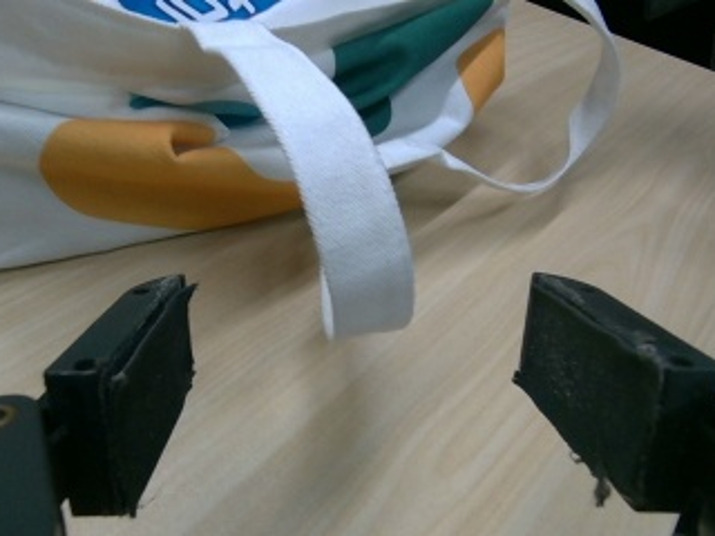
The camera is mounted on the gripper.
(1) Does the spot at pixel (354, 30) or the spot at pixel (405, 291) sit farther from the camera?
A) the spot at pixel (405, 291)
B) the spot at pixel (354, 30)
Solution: B)
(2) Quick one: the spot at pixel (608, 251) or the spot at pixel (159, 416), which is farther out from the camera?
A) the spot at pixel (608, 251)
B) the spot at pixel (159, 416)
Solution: A)
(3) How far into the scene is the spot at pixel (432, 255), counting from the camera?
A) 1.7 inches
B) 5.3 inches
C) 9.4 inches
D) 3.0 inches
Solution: C)
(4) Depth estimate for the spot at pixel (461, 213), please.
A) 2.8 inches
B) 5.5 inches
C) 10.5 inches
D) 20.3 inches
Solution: C)
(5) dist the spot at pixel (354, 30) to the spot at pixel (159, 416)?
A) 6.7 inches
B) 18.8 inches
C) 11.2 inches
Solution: A)
